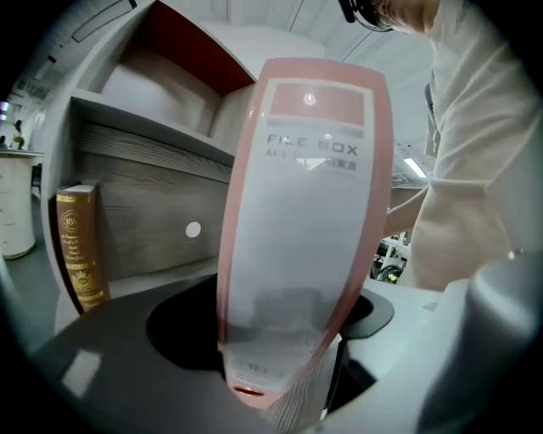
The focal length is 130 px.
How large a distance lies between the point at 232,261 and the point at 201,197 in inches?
13.95

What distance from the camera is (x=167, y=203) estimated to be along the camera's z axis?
0.27 m

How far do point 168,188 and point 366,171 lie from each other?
1.215 feet

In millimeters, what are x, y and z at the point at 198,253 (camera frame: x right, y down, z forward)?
(-248, 126, 378)

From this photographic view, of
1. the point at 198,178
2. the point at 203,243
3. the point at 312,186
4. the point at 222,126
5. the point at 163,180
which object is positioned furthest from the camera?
the point at 203,243

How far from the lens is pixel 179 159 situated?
0.25 metres

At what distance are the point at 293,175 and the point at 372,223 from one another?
0.04 meters

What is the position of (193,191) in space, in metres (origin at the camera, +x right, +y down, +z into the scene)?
(-0.225, -0.067, 0.321)

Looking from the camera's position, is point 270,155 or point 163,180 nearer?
point 270,155

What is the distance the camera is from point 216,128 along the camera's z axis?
291 mm

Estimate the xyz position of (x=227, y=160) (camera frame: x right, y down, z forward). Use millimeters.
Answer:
(-123, -147, 320)

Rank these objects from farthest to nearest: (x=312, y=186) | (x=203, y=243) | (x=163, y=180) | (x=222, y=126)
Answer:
(x=203, y=243), (x=222, y=126), (x=163, y=180), (x=312, y=186)

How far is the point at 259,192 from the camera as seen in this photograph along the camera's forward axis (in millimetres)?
58

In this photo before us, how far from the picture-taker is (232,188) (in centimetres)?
6.1

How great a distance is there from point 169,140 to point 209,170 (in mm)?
146

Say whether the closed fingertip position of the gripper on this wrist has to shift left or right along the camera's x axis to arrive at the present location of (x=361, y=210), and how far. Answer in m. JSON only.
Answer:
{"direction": "right", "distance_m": 0.032}

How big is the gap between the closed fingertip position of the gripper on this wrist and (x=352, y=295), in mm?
64

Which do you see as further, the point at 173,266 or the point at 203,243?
the point at 203,243

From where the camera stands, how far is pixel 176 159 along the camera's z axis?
24.8 centimetres

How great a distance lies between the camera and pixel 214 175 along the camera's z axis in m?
0.36

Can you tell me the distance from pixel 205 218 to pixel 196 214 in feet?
0.12

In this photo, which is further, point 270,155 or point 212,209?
point 212,209

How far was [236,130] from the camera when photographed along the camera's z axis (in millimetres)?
256

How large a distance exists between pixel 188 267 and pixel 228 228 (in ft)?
1.28

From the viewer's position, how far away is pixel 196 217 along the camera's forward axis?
0.35 metres

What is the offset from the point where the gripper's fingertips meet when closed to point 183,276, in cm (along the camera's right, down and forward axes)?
(-25.3, 11.6, 17.8)

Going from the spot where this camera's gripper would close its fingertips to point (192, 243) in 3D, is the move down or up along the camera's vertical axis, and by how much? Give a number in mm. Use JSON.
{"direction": "down", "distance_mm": 36}
